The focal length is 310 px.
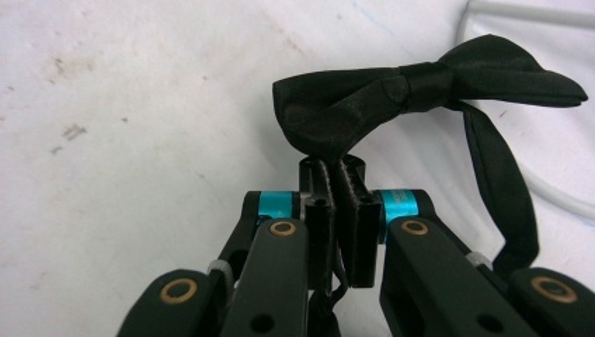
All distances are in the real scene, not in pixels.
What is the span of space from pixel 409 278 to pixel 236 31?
0.130 m

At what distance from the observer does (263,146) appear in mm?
130

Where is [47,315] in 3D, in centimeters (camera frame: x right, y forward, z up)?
(-9.1, 11.1, -5.4)

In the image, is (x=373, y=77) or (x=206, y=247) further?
(x=206, y=247)

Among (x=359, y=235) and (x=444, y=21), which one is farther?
(x=444, y=21)

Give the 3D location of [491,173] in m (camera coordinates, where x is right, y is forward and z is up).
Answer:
(0.058, 0.091, -0.002)

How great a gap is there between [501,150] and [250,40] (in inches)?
4.42

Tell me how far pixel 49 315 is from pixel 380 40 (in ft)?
0.583

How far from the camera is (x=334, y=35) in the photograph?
14.5 cm

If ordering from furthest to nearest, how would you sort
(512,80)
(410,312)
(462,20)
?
(462,20) → (512,80) → (410,312)

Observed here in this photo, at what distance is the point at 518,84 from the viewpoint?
88 mm

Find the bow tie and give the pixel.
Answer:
(421, 84)

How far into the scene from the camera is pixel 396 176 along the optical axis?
0.426 feet

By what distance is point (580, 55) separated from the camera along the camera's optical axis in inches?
5.86

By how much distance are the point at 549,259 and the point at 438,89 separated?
0.092 m

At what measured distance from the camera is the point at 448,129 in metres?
0.136

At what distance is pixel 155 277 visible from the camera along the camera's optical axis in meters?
0.115

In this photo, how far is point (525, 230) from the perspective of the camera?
8.9 cm
